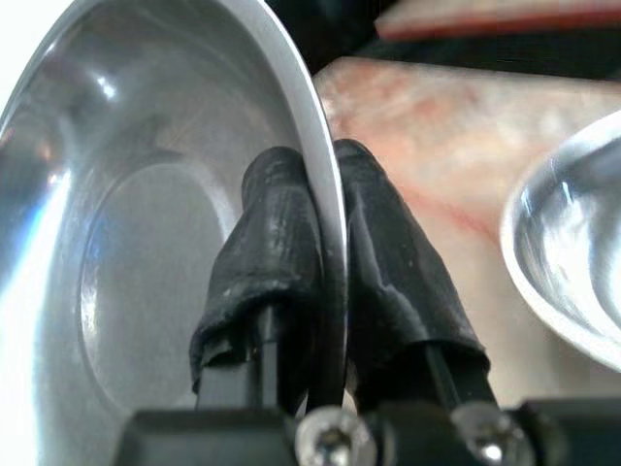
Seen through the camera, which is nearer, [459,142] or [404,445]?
[404,445]

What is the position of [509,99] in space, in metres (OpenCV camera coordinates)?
(0.179, -0.115, 0.347)

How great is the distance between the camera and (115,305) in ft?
0.492

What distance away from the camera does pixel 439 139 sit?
36.4cm

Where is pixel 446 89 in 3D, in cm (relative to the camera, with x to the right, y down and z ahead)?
(15.8, -16.0, 44.9)

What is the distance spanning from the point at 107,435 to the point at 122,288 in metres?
0.053

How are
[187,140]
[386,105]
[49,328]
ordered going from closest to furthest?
[187,140] < [49,328] < [386,105]

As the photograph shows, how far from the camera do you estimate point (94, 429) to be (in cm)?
14.3

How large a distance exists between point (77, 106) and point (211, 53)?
0.274 feet

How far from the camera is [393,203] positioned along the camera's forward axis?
0.215ft

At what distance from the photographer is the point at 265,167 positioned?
74 millimetres

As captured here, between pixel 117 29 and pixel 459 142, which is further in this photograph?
pixel 459 142

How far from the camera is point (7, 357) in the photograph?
6.43 inches

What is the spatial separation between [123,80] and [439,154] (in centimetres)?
26.8

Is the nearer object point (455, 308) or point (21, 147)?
point (455, 308)

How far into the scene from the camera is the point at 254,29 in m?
0.080

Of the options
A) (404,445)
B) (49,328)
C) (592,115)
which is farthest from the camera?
(592,115)

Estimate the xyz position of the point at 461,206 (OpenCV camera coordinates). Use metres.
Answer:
(0.104, -0.015, 0.267)

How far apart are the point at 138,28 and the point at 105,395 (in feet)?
0.438

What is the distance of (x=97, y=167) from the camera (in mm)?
169

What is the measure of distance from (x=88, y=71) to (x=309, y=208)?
138 millimetres

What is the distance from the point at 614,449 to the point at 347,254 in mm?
43

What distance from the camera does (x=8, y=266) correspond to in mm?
175
